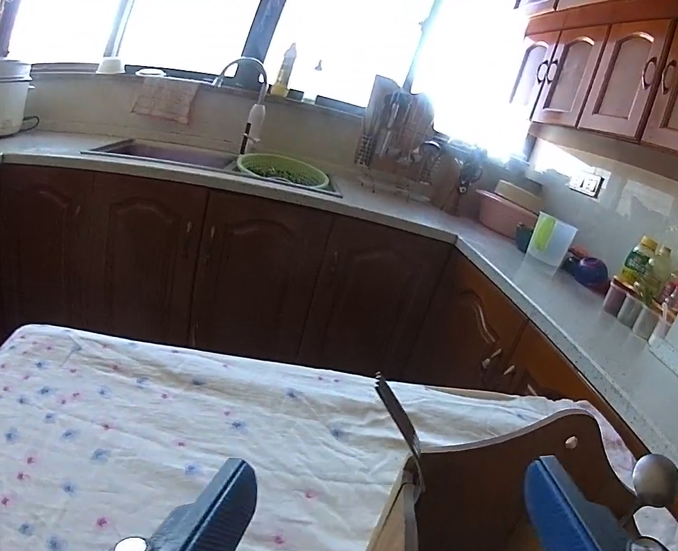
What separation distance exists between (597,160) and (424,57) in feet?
2.787

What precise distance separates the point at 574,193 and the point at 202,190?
135.9 cm

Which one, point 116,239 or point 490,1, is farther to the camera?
point 490,1

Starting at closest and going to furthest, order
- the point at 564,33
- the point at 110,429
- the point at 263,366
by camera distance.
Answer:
the point at 110,429, the point at 263,366, the point at 564,33

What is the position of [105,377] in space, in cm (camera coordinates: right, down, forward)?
(-22.8, 8.8, 36.4)

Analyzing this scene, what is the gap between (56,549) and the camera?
19.2cm

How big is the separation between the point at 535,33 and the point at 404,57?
1.885 feet

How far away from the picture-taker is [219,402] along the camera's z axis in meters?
0.379

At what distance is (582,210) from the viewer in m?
1.439

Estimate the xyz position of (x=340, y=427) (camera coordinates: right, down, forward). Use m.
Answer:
(0.000, 0.143, 0.388)

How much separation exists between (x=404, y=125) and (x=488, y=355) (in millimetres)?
887

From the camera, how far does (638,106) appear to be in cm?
87.5

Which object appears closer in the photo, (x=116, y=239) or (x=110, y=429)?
(x=110, y=429)

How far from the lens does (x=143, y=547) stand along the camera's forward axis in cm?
6.7

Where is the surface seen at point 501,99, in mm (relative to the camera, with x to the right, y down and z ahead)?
(665, -787, 1652)

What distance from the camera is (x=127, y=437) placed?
1.007 feet

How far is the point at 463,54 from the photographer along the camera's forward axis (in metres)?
1.707

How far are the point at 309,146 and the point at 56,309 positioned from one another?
1.067 metres

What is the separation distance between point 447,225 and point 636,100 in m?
0.714

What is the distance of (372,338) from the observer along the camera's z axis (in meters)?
1.329

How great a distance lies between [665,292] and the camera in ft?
3.015

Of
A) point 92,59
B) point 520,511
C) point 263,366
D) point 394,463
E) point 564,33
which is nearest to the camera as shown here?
point 520,511

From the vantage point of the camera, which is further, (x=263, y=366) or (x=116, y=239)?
(x=116, y=239)
